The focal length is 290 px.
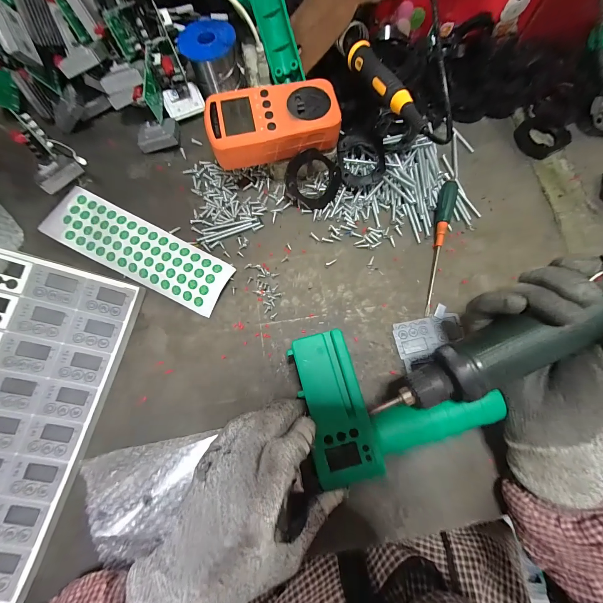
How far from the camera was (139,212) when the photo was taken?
0.309m

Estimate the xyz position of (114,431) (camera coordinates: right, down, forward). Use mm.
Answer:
(-171, 119, 262)

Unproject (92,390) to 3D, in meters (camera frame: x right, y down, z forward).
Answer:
(-0.195, 0.083, 0.266)

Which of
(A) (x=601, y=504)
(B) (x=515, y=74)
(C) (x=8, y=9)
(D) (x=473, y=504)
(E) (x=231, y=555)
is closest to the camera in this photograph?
(E) (x=231, y=555)

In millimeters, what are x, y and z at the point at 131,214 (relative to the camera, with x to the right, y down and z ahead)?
(-182, -93, 307)

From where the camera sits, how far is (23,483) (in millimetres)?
240

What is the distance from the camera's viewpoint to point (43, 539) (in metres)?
0.235

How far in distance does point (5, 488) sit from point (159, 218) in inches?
10.69

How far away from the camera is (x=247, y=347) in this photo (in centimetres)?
28.1

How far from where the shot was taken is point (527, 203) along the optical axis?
319 millimetres

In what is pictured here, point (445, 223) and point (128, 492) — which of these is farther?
point (445, 223)

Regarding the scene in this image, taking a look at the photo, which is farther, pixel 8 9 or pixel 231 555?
pixel 8 9

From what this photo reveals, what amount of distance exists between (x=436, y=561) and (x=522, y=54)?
0.604 m

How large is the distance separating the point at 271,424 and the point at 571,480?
0.214 meters

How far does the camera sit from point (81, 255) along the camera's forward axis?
297mm

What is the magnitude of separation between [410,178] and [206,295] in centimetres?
25.6

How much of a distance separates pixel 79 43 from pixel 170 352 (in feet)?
1.098

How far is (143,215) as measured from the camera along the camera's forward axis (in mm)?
308

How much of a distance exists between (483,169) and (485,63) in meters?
0.114

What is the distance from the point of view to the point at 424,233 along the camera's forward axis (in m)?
0.312

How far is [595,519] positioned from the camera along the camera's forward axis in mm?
197

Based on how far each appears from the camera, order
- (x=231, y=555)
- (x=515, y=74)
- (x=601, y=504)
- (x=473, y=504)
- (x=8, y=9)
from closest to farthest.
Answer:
(x=231, y=555) → (x=601, y=504) → (x=473, y=504) → (x=8, y=9) → (x=515, y=74)

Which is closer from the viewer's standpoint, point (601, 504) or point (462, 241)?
point (601, 504)
